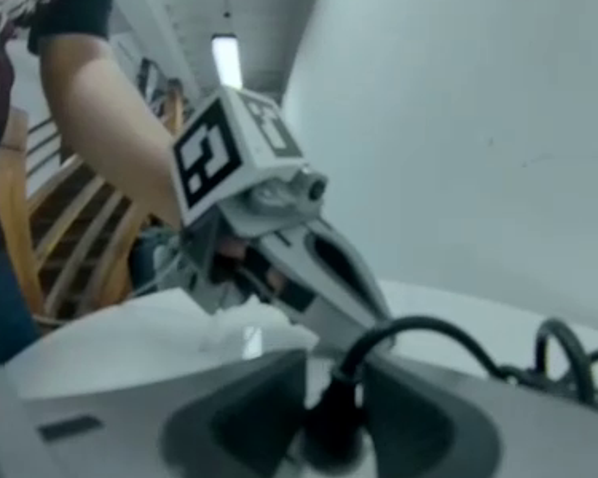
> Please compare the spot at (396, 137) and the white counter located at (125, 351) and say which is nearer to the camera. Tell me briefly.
Should be the white counter located at (125, 351).
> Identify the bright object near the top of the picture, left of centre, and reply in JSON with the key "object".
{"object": "ceiling light"}
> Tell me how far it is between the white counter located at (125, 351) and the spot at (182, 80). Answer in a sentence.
The distance is about 3083 mm.
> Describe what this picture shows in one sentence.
A gripper's dark fingers hold a black object with a cable over a white surface, while a person's arm reaches in with another gripper carrying black-and-white square markers.
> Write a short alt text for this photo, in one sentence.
Two grippers meet at a black cable above a white surface.
